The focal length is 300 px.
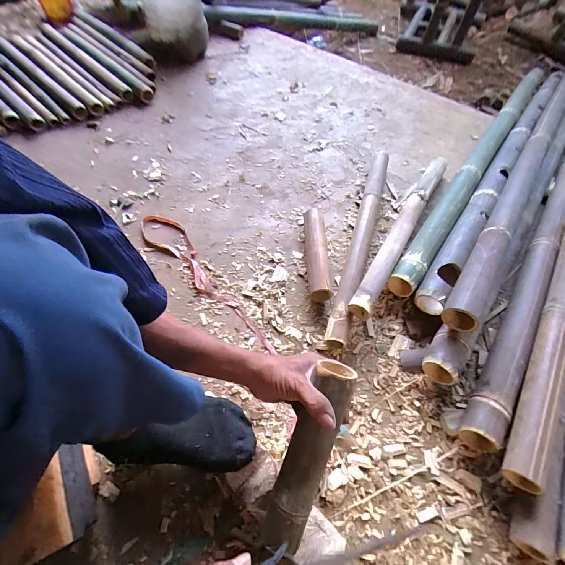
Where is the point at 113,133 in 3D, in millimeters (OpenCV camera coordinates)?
(-533, -469, 934)

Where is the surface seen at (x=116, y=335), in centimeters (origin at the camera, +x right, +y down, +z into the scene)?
(-9.8, 3.1, 17.4)

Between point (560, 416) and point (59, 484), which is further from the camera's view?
point (560, 416)

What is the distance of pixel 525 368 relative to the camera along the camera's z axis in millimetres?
535

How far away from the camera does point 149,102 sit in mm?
981

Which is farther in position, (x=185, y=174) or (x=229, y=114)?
(x=229, y=114)

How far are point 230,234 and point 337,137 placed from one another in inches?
20.70

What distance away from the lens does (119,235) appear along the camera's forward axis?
0.28m

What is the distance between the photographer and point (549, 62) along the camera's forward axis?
1717mm

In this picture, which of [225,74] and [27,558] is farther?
[225,74]

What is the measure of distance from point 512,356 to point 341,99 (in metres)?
0.99

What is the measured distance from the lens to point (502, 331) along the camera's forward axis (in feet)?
1.98

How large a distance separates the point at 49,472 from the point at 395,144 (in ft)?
3.78

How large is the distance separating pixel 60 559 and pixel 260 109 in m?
1.19

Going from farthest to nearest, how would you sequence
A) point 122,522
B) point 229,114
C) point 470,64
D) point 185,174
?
point 470,64 → point 229,114 → point 185,174 → point 122,522

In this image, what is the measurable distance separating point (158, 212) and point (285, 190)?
1.158ft

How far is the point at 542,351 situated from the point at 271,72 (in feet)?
3.89

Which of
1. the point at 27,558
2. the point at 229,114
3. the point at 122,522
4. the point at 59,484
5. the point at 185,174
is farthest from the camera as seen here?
the point at 229,114

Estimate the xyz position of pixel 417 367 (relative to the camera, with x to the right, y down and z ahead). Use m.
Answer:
(0.269, 0.169, 0.589)

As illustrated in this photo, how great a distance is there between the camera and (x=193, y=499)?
1.556 feet

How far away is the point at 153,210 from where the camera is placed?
782 mm

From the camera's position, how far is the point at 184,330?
1.273 ft

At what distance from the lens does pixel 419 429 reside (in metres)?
0.54
